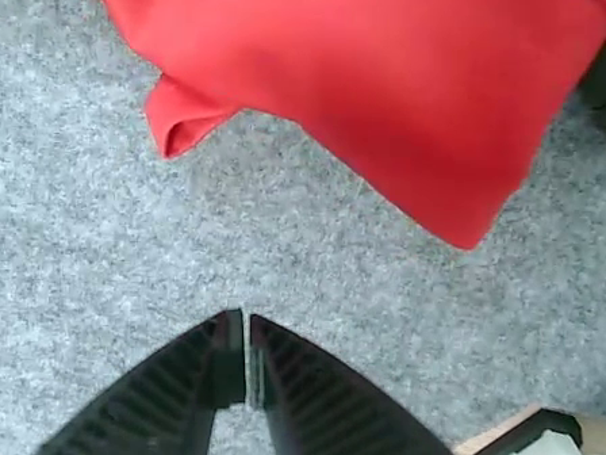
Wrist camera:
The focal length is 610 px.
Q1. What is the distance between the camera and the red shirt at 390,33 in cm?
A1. 11.7 cm.

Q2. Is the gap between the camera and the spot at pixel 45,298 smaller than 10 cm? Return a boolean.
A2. False

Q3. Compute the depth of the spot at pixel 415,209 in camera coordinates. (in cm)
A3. 14.3 cm.

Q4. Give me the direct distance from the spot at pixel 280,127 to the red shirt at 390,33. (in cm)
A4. 8.4 cm.

